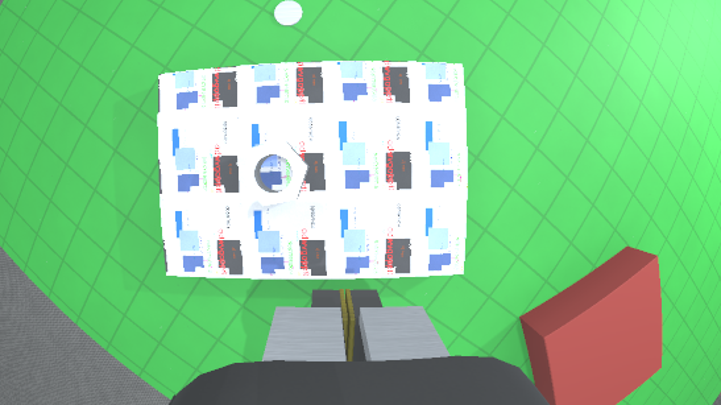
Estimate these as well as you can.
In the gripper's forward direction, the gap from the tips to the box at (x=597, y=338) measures 7.9 centimeters.
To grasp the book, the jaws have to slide right.
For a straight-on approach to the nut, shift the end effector 5.2 centimeters to the left and 4.7 centimeters up.
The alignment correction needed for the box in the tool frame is 22.8 centimeters to the right and 8.4 centimeters down.
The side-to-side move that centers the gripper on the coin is 3.5 centimeters to the left.
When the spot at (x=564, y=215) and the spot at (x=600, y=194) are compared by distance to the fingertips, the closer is the spot at (x=564, y=215).
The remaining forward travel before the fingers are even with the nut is 10.0 centimeters.
